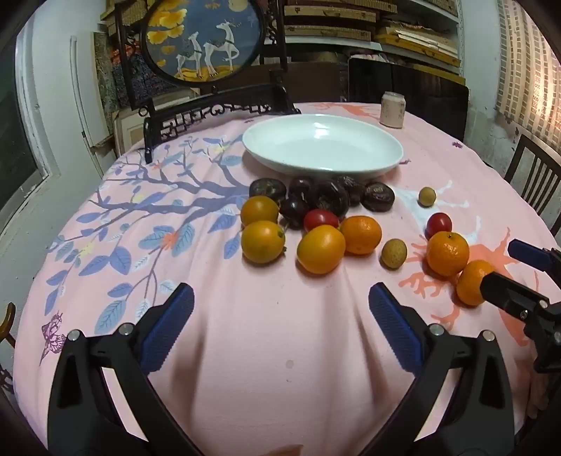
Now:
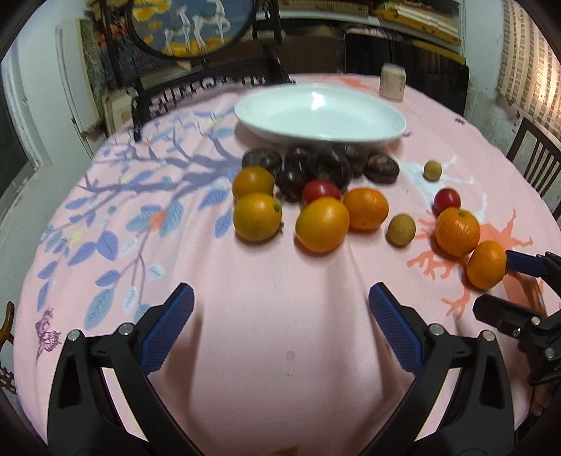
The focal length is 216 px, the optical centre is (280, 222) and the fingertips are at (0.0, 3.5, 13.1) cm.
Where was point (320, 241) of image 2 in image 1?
[318, 263]
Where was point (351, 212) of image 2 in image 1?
[347, 238]
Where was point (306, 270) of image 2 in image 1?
[306, 290]
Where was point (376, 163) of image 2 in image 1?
[373, 192]
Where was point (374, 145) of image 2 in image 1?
[372, 175]
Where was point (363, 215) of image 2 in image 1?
[358, 241]
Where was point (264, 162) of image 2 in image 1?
[270, 192]
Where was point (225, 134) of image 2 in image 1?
[233, 161]
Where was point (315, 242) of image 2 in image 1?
[314, 265]
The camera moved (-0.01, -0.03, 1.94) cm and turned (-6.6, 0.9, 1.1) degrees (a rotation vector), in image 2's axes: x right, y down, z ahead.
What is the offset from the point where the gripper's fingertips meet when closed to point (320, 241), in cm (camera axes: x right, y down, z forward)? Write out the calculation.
Match in image 1: (318, 263)
Lens distortion: small
With the camera's turn undone = (318, 263) rotated by (6.6, -0.9, -1.1) degrees = (315, 237)
Disparity in x = 315 − 320 = -5 px, too small to triangulate
Depth by eye ≈ 14.4 cm
Right of the camera = (x − centre x) × depth / focal length = (320 − 280) × 14.4 / 216 = 2.7 cm
Down from the camera = (y − centre y) × depth / focal length = (241 − 222) × 14.4 / 216 = 1.3 cm
Offset = (right, down, depth) − fingertips = (2.7, 1.3, 14.4) − (0.0, 3.5, 13.1) = (2.7, -2.2, 1.3) cm
Between the fingers? no
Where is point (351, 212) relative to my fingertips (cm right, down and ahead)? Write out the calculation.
Match in image 1: (347, 238)
Lens distortion: small
With the camera's turn undone = (347, 238) rotated by (6.6, -0.9, -1.1) degrees = (343, 212)
Disparity in x = 343 − 351 = -8 px, too small to triangulate
Depth by eye ≈ 15.5 cm
Right of the camera ≈ 5.3 cm
Down from the camera ≈ -0.8 cm
Offset = (right, down, depth) − fingertips = (5.3, -0.8, 15.5) − (0.0, 3.5, 13.1) = (5.3, -4.3, 2.4) cm
Between the fingers? no
